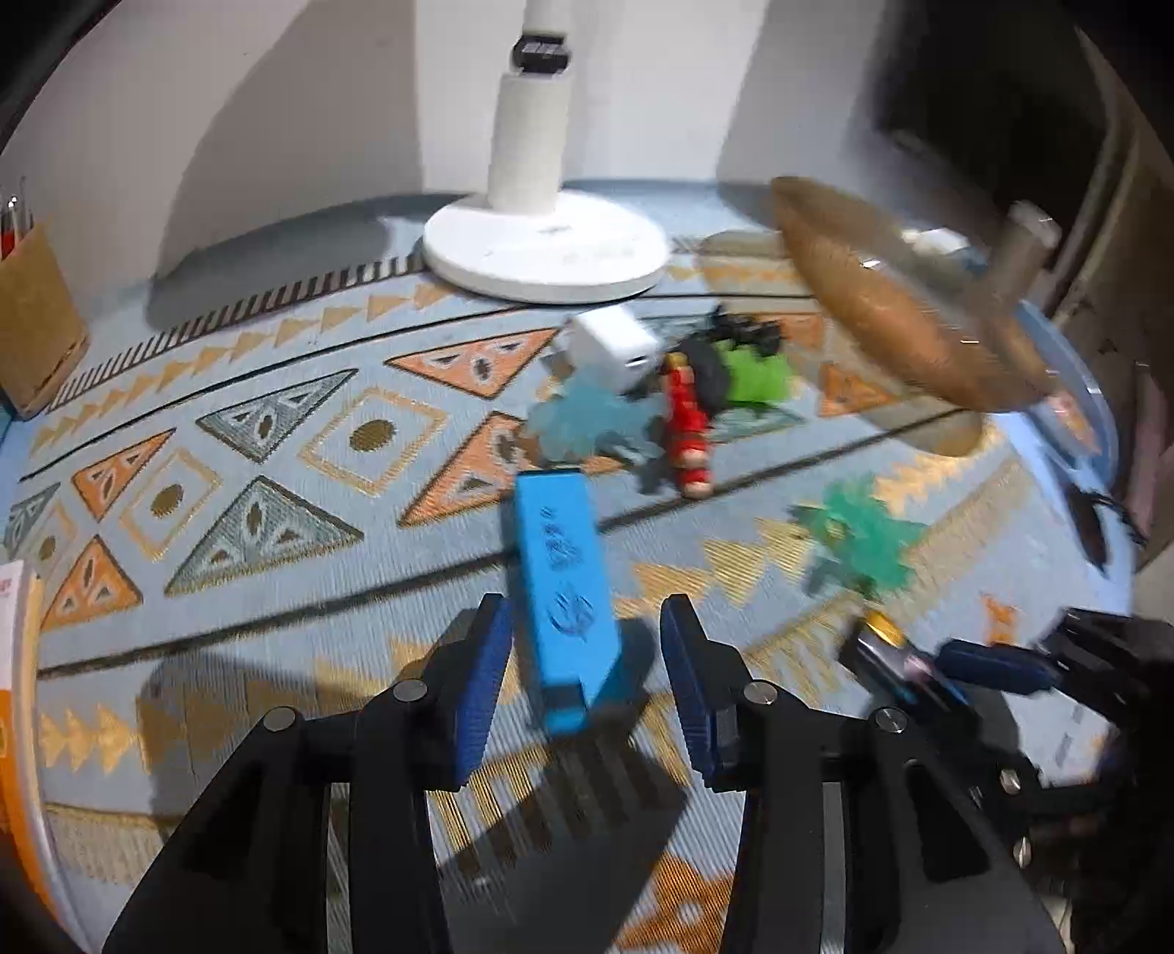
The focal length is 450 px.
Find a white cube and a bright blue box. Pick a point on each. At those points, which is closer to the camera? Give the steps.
White cube: pixel (613, 344), depth ≈ 16.9 cm
Bright blue box: pixel (560, 587), depth ≈ 12.5 cm
Compare the depths: 12.5 < 16.9
Closer: bright blue box
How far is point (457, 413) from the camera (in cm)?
17.2
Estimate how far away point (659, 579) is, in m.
0.144
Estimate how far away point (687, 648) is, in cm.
9.4
